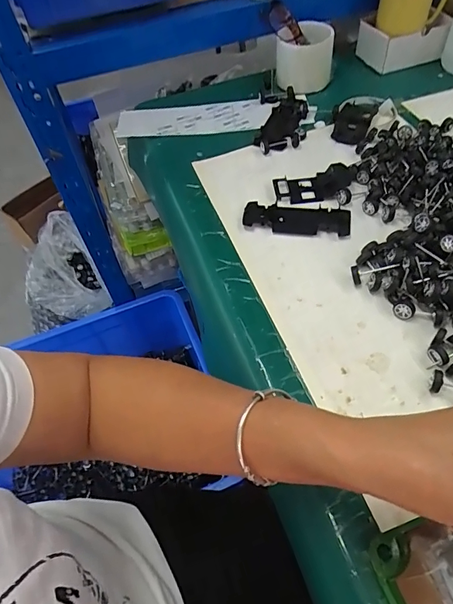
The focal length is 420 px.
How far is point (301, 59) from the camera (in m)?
0.624
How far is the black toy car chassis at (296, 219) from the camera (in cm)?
50.4
